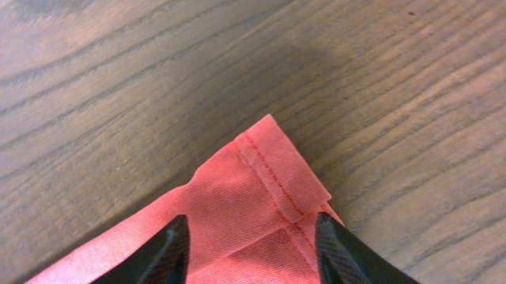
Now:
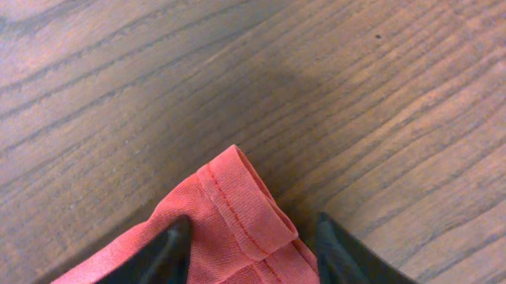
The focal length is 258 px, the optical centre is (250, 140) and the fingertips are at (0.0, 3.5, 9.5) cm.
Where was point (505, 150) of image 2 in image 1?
out of view
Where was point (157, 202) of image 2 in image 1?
[195, 168]
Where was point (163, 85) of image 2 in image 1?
[201, 59]
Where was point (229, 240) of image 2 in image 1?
[266, 202]
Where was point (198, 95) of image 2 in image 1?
[234, 69]
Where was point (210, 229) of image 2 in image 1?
[247, 192]
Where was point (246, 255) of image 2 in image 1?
[282, 214]
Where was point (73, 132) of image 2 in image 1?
[117, 102]
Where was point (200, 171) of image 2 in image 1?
[238, 138]
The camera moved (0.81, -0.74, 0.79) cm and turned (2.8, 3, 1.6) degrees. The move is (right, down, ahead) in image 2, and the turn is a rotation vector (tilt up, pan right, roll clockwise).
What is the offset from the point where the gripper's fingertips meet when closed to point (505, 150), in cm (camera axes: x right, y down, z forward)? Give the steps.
In image 1: out of view, so can't triangulate
Estimated depth ≈ 9.7 cm
Right of the camera ≈ 9.8 cm
Down from the camera ≈ 0.4 cm
Offset = (right, down, depth) - fingertips = (9.8, 0.4, 9.7) - (0.0, 3.5, 9.5) = (9.8, -3.1, 0.2) cm
Between the fingers? no
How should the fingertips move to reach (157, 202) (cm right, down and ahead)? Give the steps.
In image 1: (195, 168)
Lens distortion: small
Without the rotation = (195, 168) rotated by (-2.8, -3, -1.6) degrees = (181, 183)
Disparity in x = 181 - 157 = 24 px
Pixels from centre = 181 - 250 = -69 px
Depth = (focal length × move right - pixels from centre × move ahead) / disparity = (258 × 0.81 - (-69) × 0.79) / 24 = (208.98 - (-54.51)) / 24 = 263.49 / 24 = 11.0 cm
Right of the camera = (x - centre x) × depth / focal length = (157 - 250) × 11.0 / 258 = -4.0 cm
Down from the camera = (y - centre y) × depth / focal length = (202 - 140) × 11.0 / 258 = 2.6 cm
Offset = (right, down, depth) - fingertips = (-4.0, 2.6, 11.0) - (0.0, 3.5, 9.5) = (-4.0, -0.9, 1.5) cm
Between the fingers? no
